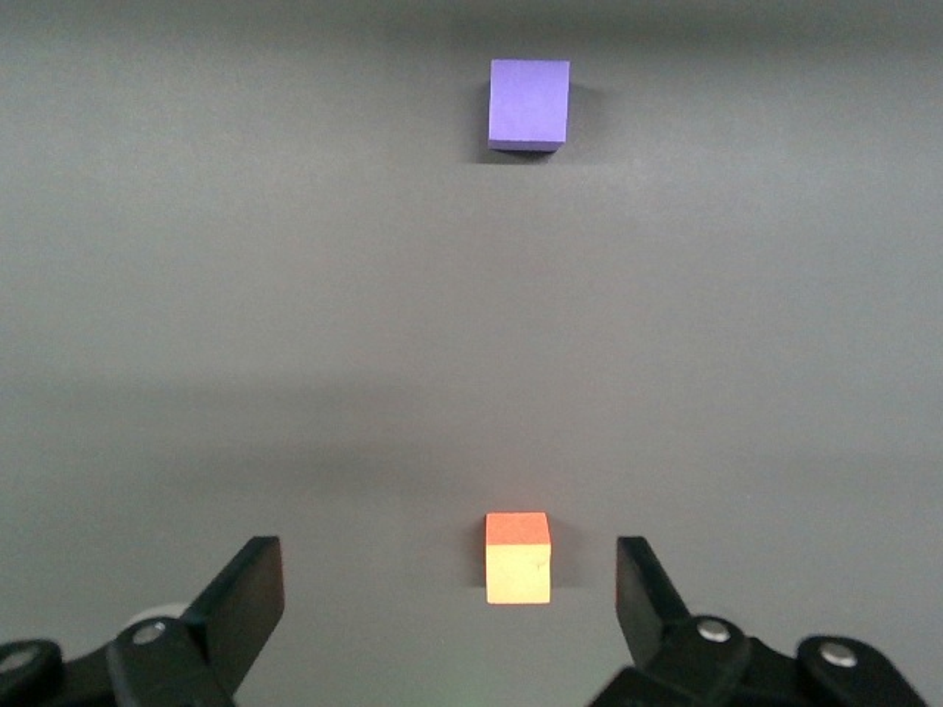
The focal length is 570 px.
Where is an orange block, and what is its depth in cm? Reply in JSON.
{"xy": [516, 536], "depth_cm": 54.7}
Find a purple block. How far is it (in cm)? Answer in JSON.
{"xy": [528, 89], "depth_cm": 44.7}
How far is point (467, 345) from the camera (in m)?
0.55
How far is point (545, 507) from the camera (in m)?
0.58
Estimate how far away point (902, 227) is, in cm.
51.6
